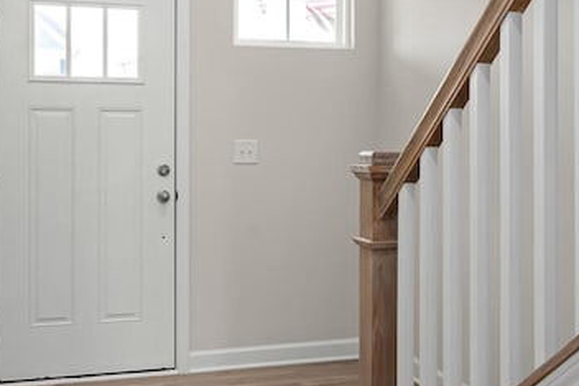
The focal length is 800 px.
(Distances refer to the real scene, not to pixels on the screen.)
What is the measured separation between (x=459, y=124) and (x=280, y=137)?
96.1 inches

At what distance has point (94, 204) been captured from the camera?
3.90 metres

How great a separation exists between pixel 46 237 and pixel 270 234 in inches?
44.3

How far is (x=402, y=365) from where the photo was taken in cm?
210

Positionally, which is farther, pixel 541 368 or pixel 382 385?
pixel 382 385

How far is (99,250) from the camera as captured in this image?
392 centimetres

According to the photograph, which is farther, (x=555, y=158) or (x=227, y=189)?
(x=227, y=189)

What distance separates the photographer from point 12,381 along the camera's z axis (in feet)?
12.5

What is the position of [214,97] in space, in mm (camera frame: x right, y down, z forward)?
(-383, -489, 4080)

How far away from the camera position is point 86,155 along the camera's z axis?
12.7 feet

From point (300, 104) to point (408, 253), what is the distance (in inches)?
90.5

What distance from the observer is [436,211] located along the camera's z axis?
1906mm

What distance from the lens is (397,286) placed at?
7.01 ft

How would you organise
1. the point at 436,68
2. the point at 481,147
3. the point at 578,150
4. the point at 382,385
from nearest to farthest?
the point at 578,150
the point at 481,147
the point at 382,385
the point at 436,68

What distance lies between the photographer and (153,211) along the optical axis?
400 cm

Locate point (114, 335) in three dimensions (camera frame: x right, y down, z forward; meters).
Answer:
(-0.86, 0.70, 3.96)

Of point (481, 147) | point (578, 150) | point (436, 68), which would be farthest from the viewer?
point (436, 68)

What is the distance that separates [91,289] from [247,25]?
1.57 meters

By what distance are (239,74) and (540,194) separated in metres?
2.77

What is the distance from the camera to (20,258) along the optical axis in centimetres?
381

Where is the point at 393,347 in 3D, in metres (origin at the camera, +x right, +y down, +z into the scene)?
(0.28, 0.41, 2.18)

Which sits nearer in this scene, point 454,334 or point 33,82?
point 454,334

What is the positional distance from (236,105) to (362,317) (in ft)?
6.97
